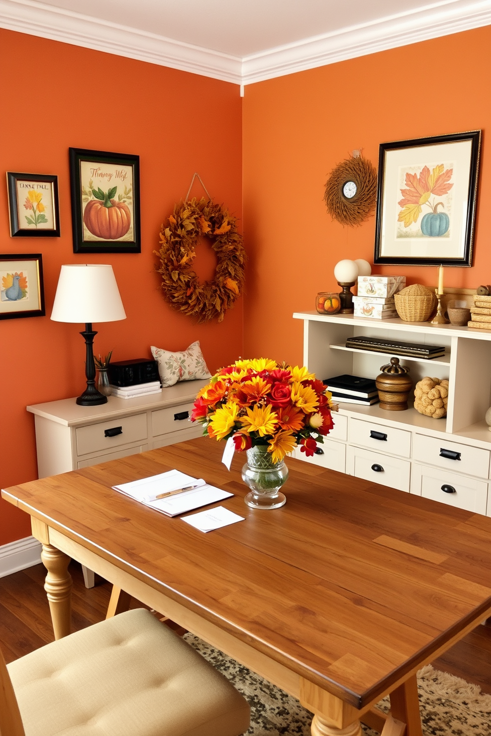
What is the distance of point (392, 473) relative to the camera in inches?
128

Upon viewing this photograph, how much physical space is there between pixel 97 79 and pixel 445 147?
185cm

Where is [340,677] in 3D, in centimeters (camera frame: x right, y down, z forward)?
(18, 57, 119)

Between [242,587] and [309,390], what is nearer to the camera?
[242,587]

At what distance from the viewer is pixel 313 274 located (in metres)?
3.96

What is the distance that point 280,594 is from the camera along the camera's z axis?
58.2 inches

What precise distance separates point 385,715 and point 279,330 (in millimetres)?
2553

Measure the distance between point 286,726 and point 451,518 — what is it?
0.99m

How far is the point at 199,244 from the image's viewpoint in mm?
4082

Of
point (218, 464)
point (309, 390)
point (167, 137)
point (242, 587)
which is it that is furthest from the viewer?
point (167, 137)

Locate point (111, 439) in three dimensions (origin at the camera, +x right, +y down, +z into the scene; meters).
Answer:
(-0.68, 0.37, 3.28)

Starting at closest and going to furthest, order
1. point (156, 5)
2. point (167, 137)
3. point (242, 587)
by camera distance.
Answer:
point (242, 587) < point (156, 5) < point (167, 137)

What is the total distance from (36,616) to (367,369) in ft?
7.15

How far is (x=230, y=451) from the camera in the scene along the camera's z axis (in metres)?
1.92

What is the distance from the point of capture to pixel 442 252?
10.9 ft

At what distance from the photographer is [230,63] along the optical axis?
4.01 metres

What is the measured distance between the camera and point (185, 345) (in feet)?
13.5

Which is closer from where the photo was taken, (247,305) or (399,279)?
(399,279)

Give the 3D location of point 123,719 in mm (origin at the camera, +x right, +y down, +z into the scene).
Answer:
(-287, 831, 1527)

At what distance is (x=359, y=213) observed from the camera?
3656mm

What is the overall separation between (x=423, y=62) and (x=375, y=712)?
2968mm

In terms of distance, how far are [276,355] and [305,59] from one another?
180 cm

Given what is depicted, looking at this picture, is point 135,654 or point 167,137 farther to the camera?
point 167,137
